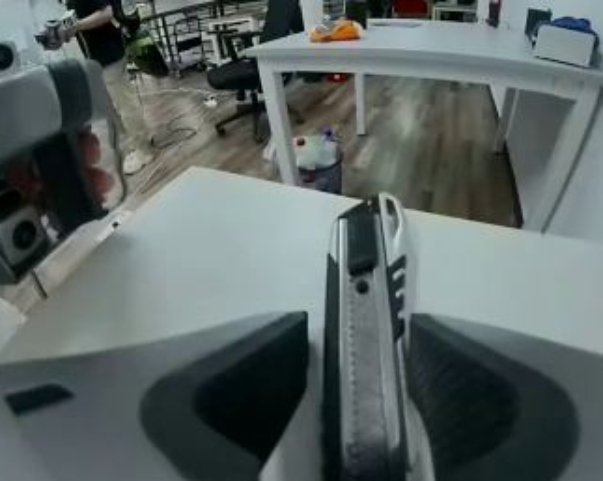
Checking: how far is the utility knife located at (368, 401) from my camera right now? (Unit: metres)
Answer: ~0.10m
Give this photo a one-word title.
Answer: Workspace
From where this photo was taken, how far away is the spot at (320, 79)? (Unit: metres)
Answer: ~2.76m
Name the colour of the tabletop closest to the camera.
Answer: The closest tabletop is white.
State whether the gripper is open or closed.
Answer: Partly closed, holding an object
